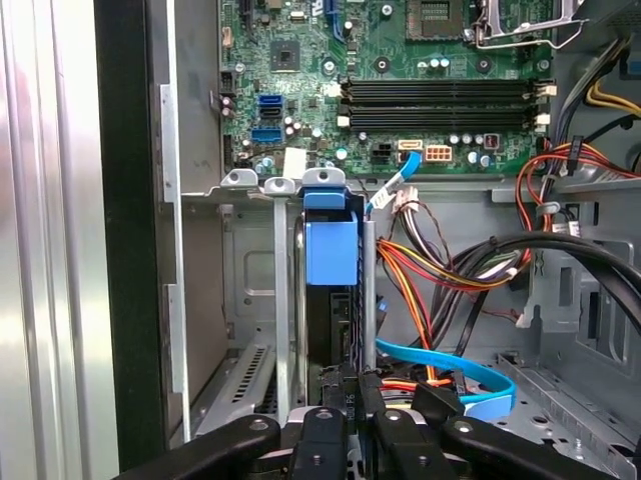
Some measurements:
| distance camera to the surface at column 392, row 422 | 4.3 in |
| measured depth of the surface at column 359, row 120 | 11.4 in |
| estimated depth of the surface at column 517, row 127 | 11.4 in |
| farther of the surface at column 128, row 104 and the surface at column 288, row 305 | The surface at column 288, row 305 |
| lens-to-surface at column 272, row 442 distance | 4.1 in |
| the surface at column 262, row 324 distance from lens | 12.7 in |
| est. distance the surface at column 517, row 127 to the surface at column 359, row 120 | 4.6 in |
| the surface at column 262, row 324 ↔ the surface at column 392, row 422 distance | 8.8 in |
